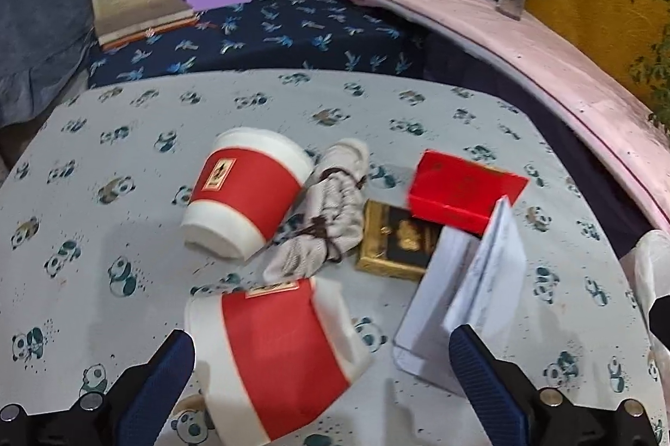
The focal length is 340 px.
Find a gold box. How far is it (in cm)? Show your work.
Pixel: (397, 240)
Opposite edges: (363, 235), (432, 251)
Apparent size = sqrt((432 - 363)**2 + (251 - 235)**2) = 71 px
True size ~ 5.0 cm
Distance from the camera = focal length * true size / apparent size = 340 * 5.0 / 71 = 23.9 cm
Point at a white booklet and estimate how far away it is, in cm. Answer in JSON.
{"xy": [473, 289], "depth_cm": 15.8}
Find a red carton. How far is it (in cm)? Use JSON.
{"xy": [465, 190], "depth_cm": 24.8}
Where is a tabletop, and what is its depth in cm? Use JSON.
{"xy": [62, 311], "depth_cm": 17.9}
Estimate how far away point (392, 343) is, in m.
0.194
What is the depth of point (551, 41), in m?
0.718
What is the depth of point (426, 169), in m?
0.245
